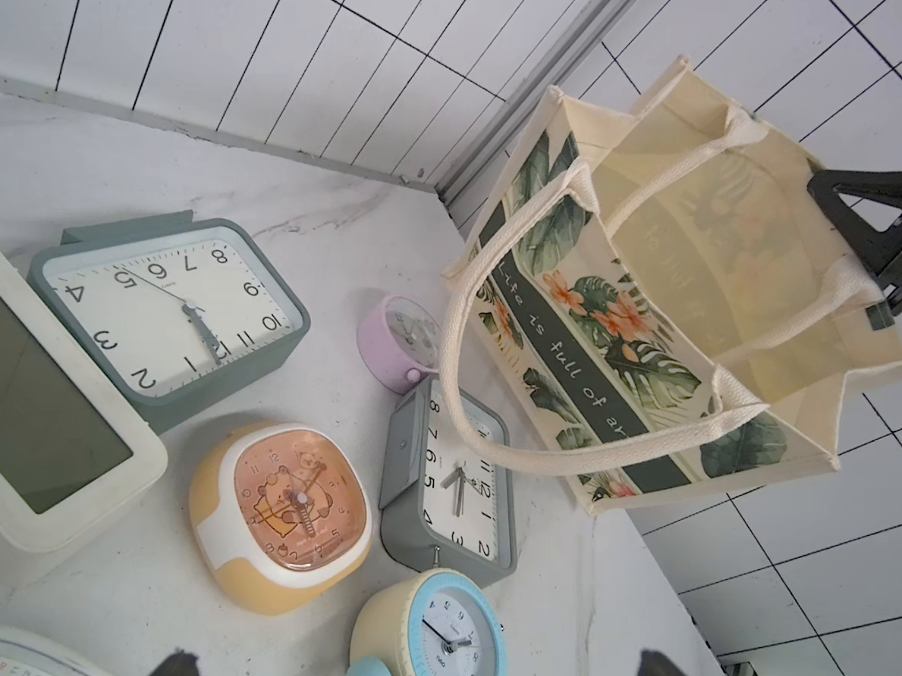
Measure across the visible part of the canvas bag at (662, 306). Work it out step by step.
Physical size ≈ 26.2 cm
Edges: (620, 114), (704, 493)
Size in the image = √((704 − 620)² + (493 − 114)²) = 388 px
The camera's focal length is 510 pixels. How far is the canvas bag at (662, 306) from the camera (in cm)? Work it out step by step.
Depth = focal length × physical size ÷ size in the image = 510 × 26.2 ÷ 388 = 34.4 cm
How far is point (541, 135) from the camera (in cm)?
37.0
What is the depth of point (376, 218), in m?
0.580
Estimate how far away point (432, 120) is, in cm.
65.8
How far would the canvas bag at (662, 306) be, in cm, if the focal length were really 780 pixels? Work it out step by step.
Depth = focal length × physical size ÷ size in the image = 780 × 26.2 ÷ 388 = 52.7 cm
